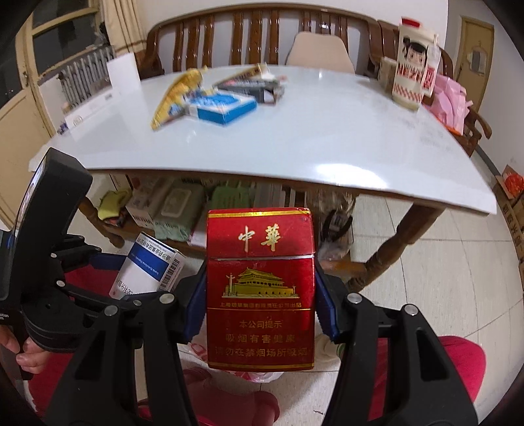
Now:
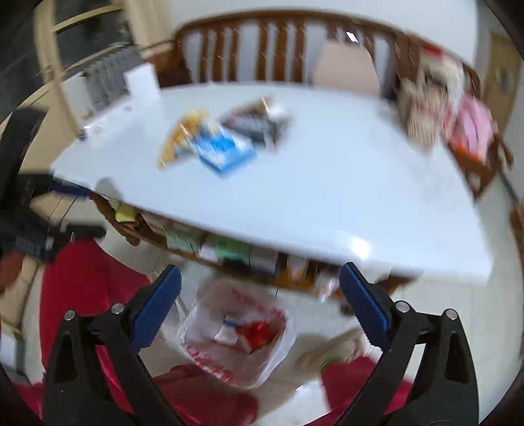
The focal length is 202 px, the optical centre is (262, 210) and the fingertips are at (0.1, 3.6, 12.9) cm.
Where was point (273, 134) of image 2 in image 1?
[271, 91]
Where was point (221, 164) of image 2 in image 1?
[225, 112]
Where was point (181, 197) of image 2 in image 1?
[181, 147]
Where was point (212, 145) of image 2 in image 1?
[211, 99]
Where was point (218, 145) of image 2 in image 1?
[218, 99]
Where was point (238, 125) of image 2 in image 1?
[234, 86]
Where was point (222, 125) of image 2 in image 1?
[217, 88]
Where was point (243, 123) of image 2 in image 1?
[239, 84]
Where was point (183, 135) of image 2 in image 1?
[181, 91]
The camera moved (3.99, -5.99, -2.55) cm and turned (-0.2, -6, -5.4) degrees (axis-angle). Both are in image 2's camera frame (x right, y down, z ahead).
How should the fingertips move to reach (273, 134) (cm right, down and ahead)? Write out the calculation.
Match in image 1: (271, 91)
Lens distortion: too large to triangulate
Depth ≈ 26.4 cm
Right of the camera ≈ 1.5 cm
Down from the camera ≈ -10.4 cm
Offset = (right, down, depth) - fingertips = (1.5, -10.4, 26.4) - (0.1, 3.6, 12.9) = (1.4, -14.0, 13.5) cm
Between the fingers? no
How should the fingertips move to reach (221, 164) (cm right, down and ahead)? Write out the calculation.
Match in image 1: (225, 112)
Lens distortion: too large to triangulate
Depth ≈ 23.9 cm
Right of the camera ≈ -5.0 cm
Down from the camera ≈ -5.6 cm
Offset = (right, down, depth) - fingertips = (-5.0, -5.6, 23.9) - (0.1, 3.6, 12.9) = (-5.1, -9.2, 11.0) cm
Between the fingers? no
